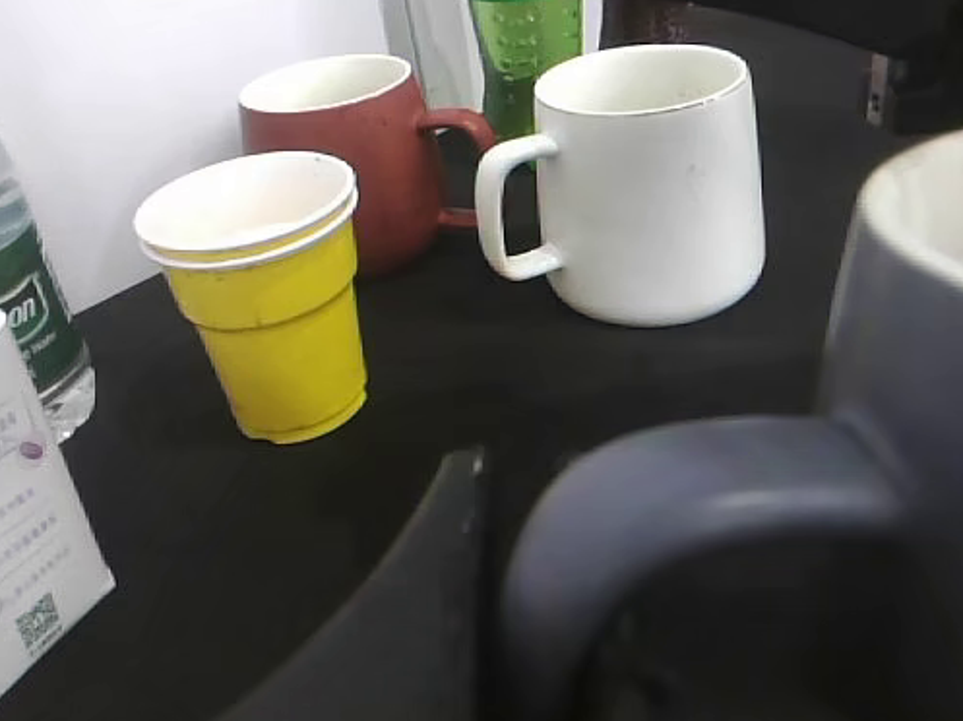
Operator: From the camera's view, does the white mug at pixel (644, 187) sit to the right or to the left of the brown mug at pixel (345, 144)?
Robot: right
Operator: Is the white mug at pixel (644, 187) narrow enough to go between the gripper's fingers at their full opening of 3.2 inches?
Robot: no
